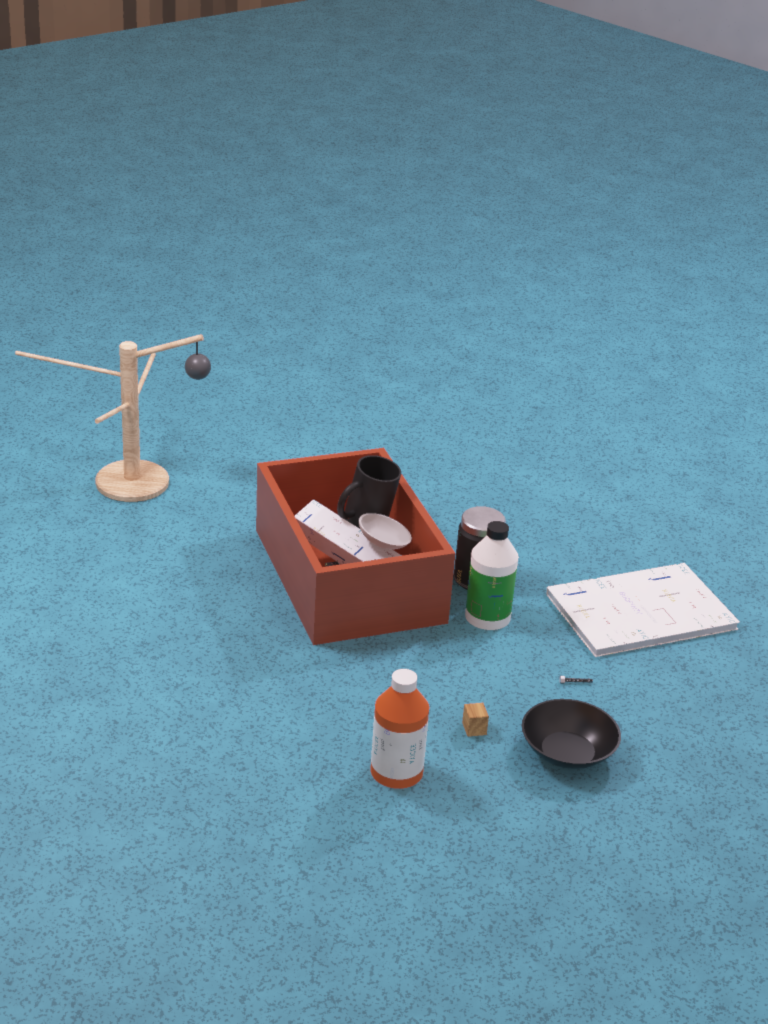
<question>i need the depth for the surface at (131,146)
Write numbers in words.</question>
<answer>Three hundred eighty-one centimetres</answer>
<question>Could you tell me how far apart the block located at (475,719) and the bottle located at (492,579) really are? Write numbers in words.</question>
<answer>Twenty-four centimetres</answer>
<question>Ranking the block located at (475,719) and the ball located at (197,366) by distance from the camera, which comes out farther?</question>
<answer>The ball</answer>
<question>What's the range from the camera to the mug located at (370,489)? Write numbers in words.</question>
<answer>Two hundred twenty-one centimetres</answer>
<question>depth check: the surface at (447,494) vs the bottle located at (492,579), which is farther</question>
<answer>The surface at (447,494)</answer>
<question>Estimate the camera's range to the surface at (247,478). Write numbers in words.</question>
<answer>Two hundred fifty centimetres</answer>
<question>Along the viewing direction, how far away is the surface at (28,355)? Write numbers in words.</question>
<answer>Two hundred thirty-seven centimetres</answer>
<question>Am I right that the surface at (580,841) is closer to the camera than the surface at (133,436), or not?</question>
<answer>Yes</answer>
